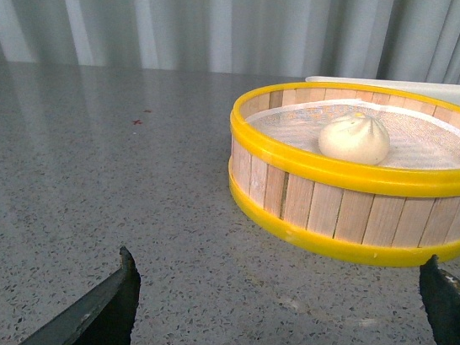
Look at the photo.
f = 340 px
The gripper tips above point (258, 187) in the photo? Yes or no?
no

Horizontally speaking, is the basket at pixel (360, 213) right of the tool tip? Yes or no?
yes

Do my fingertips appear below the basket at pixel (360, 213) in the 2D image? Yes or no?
yes

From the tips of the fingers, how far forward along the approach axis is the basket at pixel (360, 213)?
0.093 meters

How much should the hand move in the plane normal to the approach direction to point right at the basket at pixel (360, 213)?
0.059 meters to the right, 0.036 meters down

